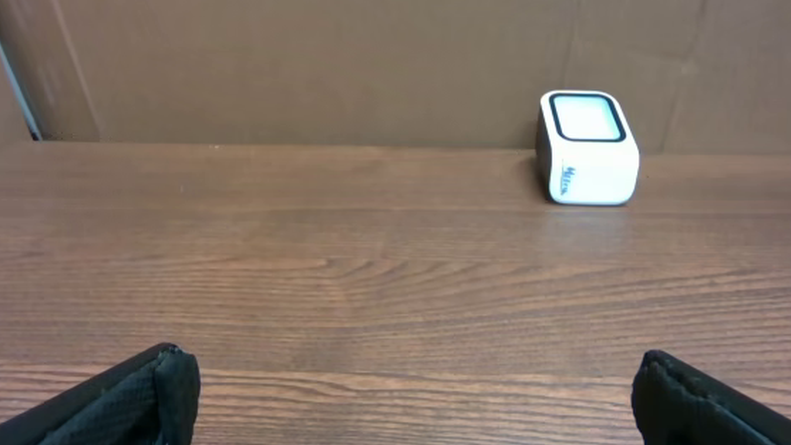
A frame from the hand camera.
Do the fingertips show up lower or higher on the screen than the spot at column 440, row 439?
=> higher
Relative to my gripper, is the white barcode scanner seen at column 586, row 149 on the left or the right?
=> right
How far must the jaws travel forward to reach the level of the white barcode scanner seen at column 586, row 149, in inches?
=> 14.9 inches
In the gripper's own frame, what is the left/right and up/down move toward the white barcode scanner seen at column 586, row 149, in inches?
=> 7.1 inches to the right / 3.3 inches down
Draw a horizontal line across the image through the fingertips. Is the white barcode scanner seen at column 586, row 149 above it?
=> yes
